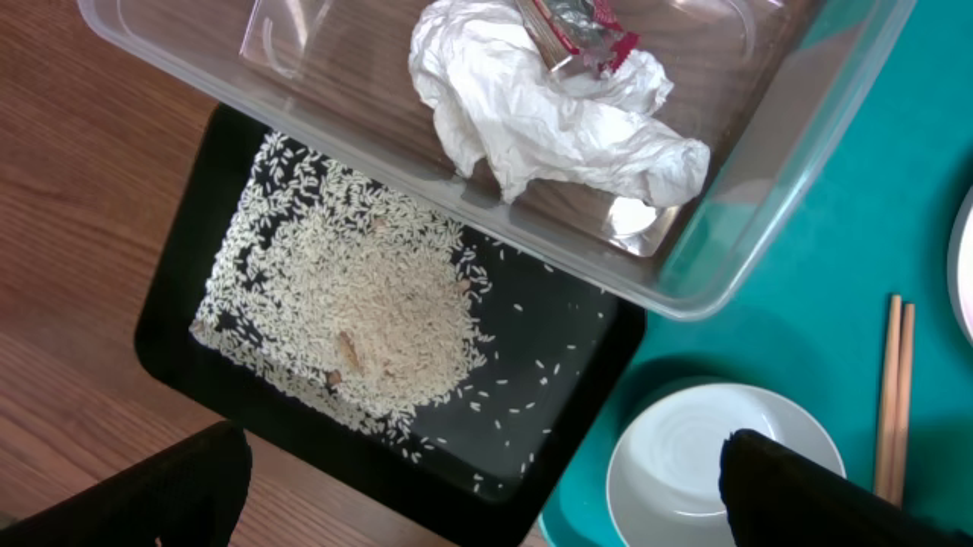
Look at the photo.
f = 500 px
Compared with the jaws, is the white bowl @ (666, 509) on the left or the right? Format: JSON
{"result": "right"}

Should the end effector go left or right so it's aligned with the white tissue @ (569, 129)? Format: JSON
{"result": "right"}

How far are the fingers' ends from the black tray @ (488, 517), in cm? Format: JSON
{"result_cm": 26.1}

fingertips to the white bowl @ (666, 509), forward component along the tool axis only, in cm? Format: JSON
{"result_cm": 14.3}

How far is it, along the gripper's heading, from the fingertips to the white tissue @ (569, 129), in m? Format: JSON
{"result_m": 0.177}

